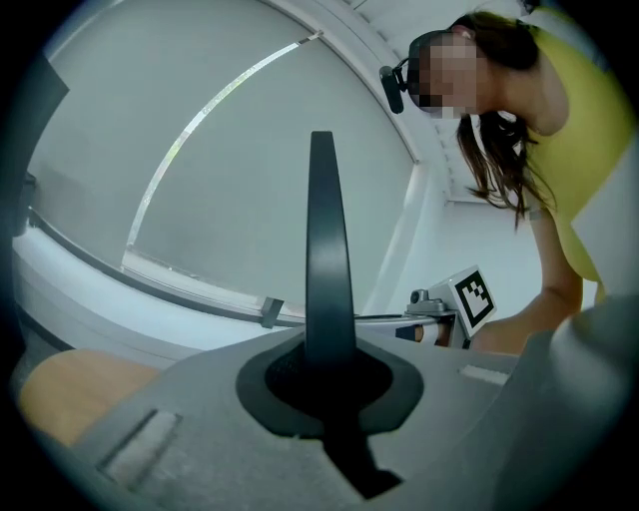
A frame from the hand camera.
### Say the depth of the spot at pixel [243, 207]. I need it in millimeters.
Somewhere near 658 mm.

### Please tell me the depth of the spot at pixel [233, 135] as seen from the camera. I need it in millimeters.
Maybe 549 mm.

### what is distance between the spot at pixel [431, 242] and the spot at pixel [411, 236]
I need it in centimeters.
Roughly 72.3 cm in a straight line.

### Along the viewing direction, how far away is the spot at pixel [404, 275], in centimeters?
It's roughly 141.7 cm from the lens.

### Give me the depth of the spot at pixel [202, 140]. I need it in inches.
Roughly 18.7 in from the viewpoint.

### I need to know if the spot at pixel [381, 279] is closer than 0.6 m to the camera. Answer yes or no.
No.

